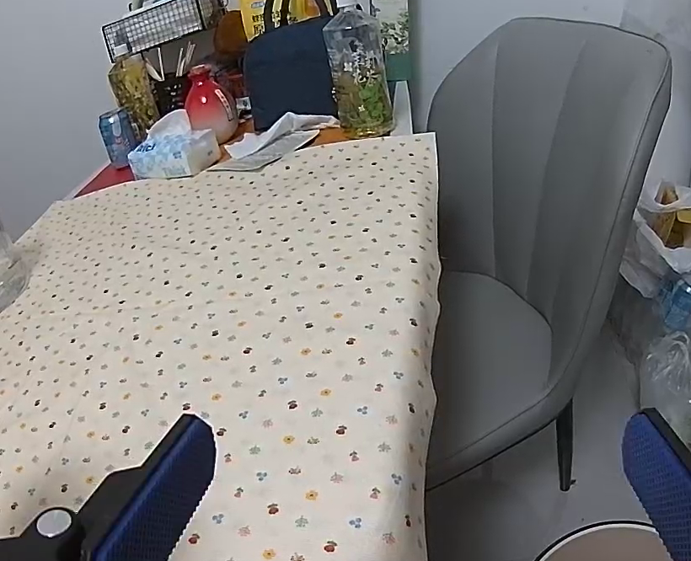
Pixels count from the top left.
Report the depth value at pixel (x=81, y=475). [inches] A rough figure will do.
14 in.
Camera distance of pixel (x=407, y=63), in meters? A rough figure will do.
1.06 m.
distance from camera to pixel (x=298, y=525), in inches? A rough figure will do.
11 in.
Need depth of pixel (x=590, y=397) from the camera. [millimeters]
1163 mm.
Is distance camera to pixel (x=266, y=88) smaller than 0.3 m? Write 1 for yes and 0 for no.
0
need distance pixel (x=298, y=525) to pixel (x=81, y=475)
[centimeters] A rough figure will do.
19 cm.
